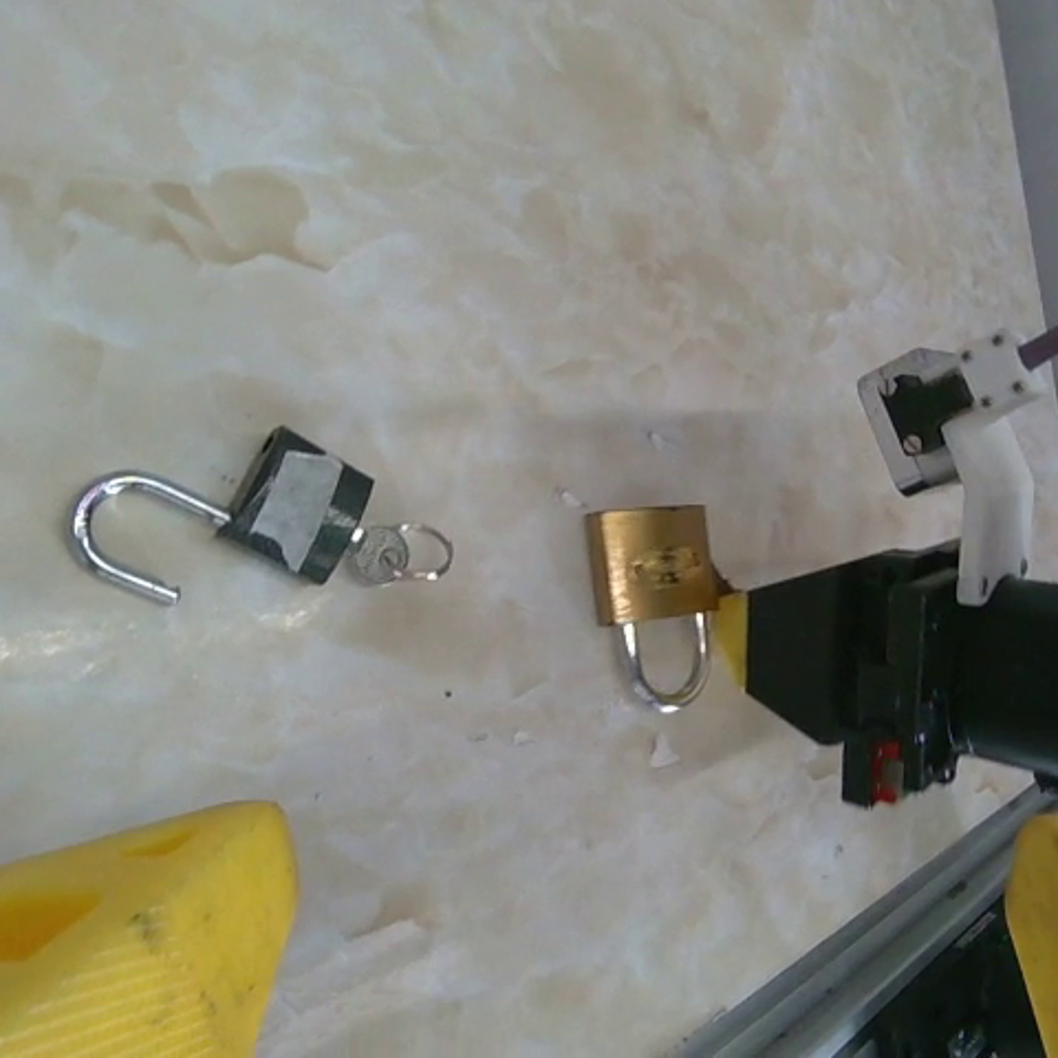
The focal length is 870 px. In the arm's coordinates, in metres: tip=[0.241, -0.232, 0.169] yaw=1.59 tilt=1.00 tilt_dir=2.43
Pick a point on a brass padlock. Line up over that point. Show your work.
Brass padlock: at (653, 574)
Where the gripper would land: (163, 781)
Gap right in the picture ≈ 0.149 m
Gap up in the picture ≈ 0.067 m
Picture right, in the arm's axes = (cos(yaw), sin(yaw)) = (cos(1.59), sin(1.59)) = (-0.019, 1.000)
Picture up, in the arm's axes = (-sin(yaw), cos(yaw)) = (-1.000, -0.019)
Move = gap right * picture right + gap up * picture up = 0.149 * (-0.019, 1.000) + 0.067 * (-1.000, -0.019) = (-0.070, 0.148) m
Goal = tip + move = (0.241, -0.232) + (-0.070, 0.148) = (0.171, -0.084) m
Distance to move = sqrt((-0.070)^2 + 0.148^2) = 0.164 m
Already lined up (within 0.02 m)? 0.164 >= 0.02, so no
